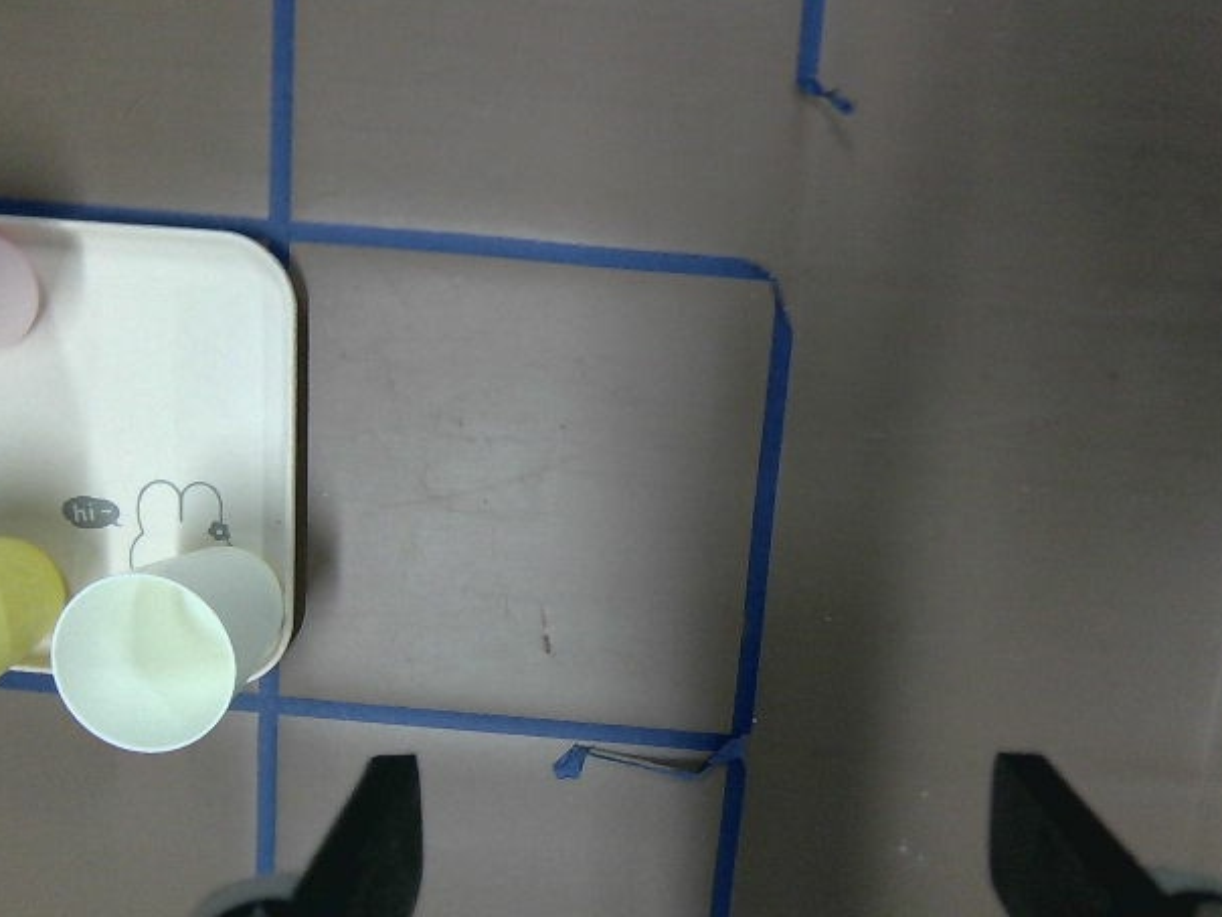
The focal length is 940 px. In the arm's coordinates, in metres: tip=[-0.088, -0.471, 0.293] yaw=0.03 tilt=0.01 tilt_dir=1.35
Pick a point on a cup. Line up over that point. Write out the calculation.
Cup: at (158, 644)
Where the gripper would land: (671, 488)
Gap right in the picture ≈ -0.247 m
Gap up in the picture ≈ -0.067 m
Picture right, in the arm's axes = (cos(yaw), sin(yaw)) = (cos(0.03), sin(0.03)) = (1.000, 0.030)
Picture up, in the arm's axes = (-sin(yaw), cos(yaw)) = (-0.030, 1.000)
Move = gap right × picture right + gap up × picture up = -0.247 × (1.000, 0.030) + (-0.067) × (-0.030, 1.000) = (-0.245, -0.074) m
Target = tip + move = (-0.088, -0.471) + (-0.245, -0.074) = (-0.333, -0.545) m
Distance to move = √((-0.245)² + (-0.074)²) = 0.256 m
Lined up before the move (within 0.02 m)? 0.256 ≥ 0.02, so no
